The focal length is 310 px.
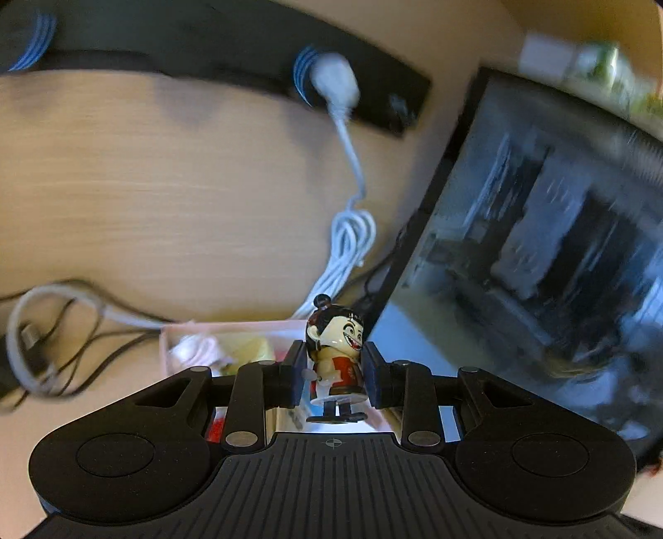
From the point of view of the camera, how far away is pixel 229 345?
30.7 centimetres

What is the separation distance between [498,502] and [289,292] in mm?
366

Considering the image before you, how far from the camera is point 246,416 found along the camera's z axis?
68mm

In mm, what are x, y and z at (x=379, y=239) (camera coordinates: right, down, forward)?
(61, -47, 409)

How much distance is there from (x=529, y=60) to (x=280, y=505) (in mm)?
595

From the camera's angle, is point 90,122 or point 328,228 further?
point 328,228

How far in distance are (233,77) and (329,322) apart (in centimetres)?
21.4

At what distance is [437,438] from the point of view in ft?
0.20

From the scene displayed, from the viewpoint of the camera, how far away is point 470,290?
318 mm

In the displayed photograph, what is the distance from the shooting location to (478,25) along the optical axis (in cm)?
27.9

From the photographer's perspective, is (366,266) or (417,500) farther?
(366,266)

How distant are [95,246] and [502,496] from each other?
1.066ft

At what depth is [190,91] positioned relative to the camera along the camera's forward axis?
20.5 cm

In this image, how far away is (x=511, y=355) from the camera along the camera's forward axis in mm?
259

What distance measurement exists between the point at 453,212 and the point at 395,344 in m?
0.16

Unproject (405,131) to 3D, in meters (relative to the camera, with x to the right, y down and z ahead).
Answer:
(0.085, -0.169, 0.334)

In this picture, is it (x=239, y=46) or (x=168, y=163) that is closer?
(x=239, y=46)

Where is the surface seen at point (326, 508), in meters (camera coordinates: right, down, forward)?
(-0.001, 0.040, 0.042)

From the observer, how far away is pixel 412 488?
0.151ft

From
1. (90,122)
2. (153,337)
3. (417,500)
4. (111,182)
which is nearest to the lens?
(417,500)

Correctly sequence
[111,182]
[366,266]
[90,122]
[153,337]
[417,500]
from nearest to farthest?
1. [417,500]
2. [90,122]
3. [111,182]
4. [153,337]
5. [366,266]

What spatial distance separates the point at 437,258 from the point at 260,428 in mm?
328

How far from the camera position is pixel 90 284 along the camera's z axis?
0.24 m
